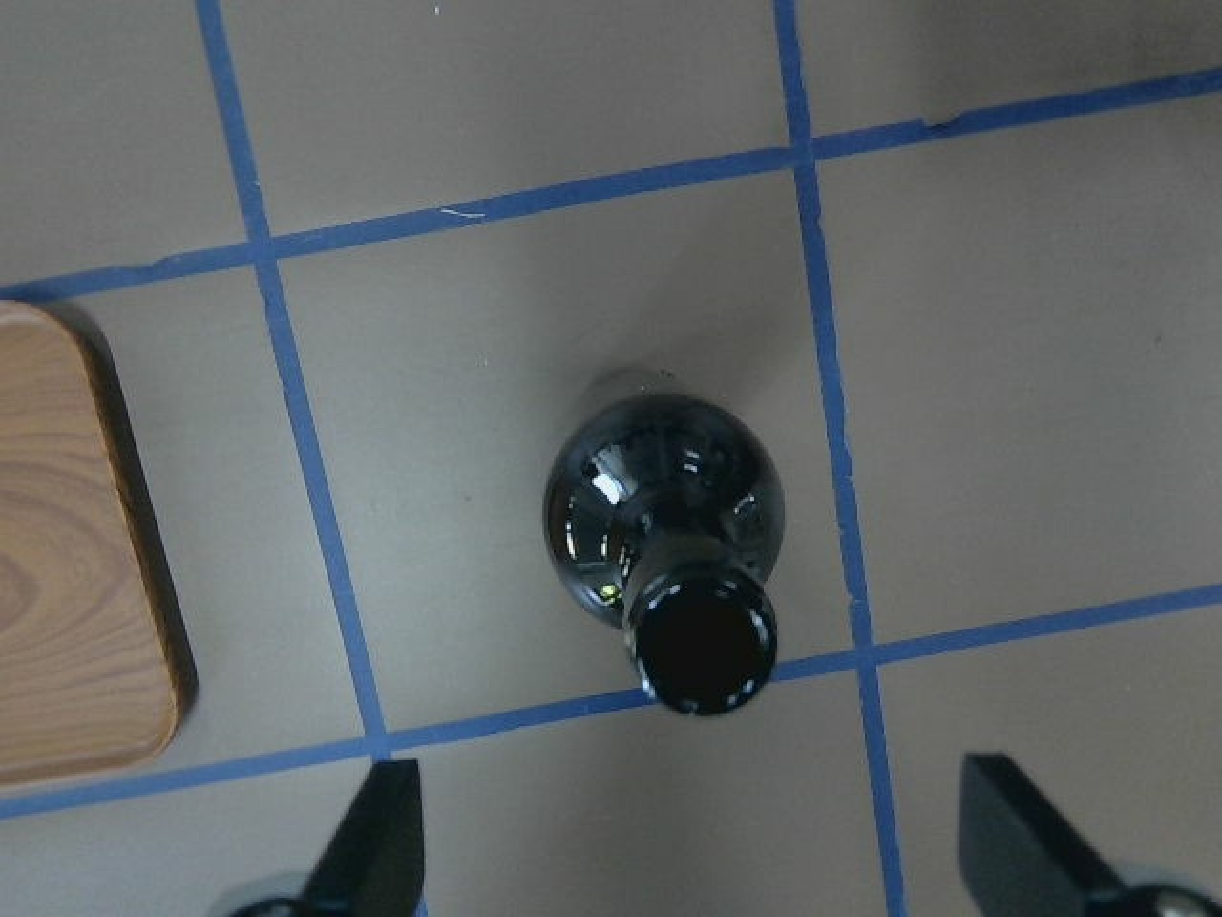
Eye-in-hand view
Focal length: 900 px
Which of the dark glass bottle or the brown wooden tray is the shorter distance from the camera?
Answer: The dark glass bottle.
